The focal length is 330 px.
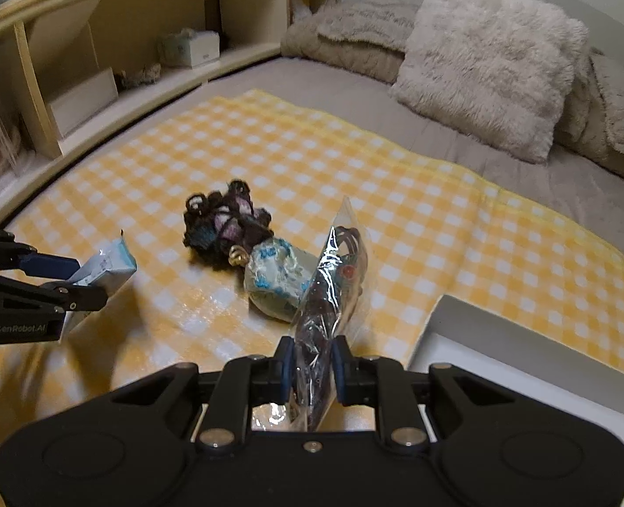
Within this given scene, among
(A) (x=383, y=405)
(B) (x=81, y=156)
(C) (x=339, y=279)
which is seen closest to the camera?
(A) (x=383, y=405)

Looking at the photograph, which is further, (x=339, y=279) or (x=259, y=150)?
(x=259, y=150)

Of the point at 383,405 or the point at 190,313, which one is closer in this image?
the point at 383,405

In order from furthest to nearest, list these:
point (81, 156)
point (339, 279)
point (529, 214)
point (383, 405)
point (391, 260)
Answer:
point (81, 156) > point (529, 214) > point (391, 260) > point (339, 279) > point (383, 405)

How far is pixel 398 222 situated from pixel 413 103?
0.361 metres

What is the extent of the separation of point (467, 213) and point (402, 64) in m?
0.417

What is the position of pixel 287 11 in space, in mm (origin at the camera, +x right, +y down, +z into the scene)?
(-69, -667, 717)

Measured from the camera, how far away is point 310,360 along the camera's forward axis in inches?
4.98

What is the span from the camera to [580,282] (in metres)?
0.306

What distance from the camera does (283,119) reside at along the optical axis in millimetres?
516

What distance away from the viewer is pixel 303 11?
86.4 cm

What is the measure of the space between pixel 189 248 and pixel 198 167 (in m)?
0.148

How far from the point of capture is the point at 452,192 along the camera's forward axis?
0.409m

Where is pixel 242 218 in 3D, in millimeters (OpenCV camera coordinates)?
(-64, -33, 297)

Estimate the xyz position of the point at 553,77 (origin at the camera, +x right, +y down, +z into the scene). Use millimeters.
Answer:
(442, -330, 414)

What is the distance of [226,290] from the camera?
0.975 feet

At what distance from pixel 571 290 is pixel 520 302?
0.091 metres

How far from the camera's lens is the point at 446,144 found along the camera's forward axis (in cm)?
51.5

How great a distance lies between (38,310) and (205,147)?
37.7 centimetres

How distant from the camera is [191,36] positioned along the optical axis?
60.5 centimetres

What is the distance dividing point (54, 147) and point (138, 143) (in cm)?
14.7

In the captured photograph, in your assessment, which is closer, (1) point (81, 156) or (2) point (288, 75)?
(1) point (81, 156)

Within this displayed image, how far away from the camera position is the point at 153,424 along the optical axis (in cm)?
5.5
